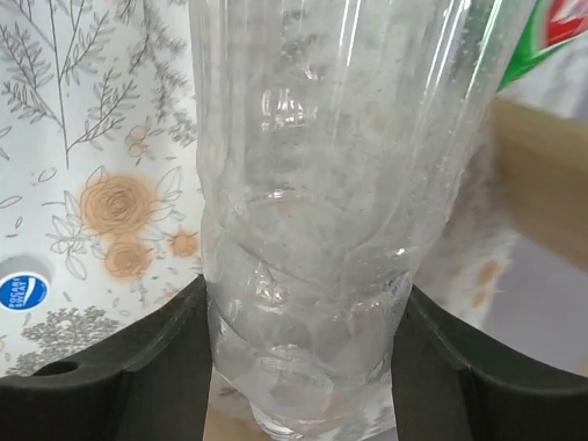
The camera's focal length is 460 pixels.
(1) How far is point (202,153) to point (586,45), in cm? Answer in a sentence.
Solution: The straight-line distance between point (202,153) and point (586,45) is 40.5 cm.
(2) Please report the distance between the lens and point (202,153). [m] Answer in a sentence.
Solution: Seen from the camera, point (202,153) lies at a depth of 0.290 m.
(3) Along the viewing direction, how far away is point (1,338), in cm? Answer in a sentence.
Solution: The camera is separated from point (1,338) by 29.0 cm.
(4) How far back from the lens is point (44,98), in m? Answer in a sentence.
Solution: Seen from the camera, point (44,98) lies at a depth of 0.239 m.
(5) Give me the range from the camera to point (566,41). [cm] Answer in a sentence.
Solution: From where the picture was taken, point (566,41) is about 31.1 cm away.
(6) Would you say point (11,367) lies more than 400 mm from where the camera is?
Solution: No
